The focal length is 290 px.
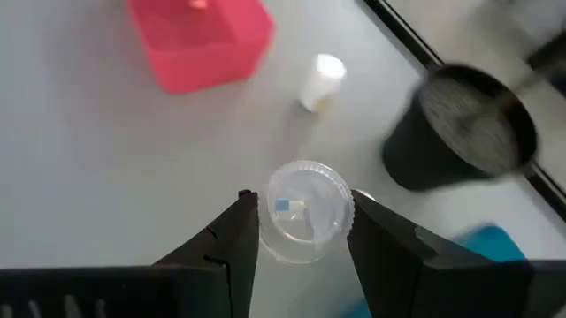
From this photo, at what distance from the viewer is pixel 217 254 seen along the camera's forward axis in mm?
61

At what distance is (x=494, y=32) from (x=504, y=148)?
2.593 m

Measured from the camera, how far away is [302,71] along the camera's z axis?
36.0 centimetres

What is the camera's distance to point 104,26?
0.324 m

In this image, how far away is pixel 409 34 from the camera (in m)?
0.419

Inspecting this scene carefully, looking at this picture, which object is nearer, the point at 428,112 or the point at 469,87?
the point at 428,112

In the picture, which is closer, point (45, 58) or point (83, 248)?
point (83, 248)

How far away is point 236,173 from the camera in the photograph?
0.282 m

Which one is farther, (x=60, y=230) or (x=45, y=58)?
(x=45, y=58)

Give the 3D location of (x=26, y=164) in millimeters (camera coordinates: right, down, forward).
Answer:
(-215, 6, 243)

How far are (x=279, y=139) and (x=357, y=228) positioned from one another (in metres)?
0.221

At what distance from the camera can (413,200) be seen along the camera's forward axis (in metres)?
0.314

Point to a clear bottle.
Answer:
(304, 210)

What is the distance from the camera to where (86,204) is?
240mm

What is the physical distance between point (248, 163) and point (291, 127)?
6.5 cm

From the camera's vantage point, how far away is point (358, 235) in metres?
0.093

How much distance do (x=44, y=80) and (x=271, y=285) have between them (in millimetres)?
289

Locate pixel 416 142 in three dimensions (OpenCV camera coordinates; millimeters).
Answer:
(118, -13, 252)
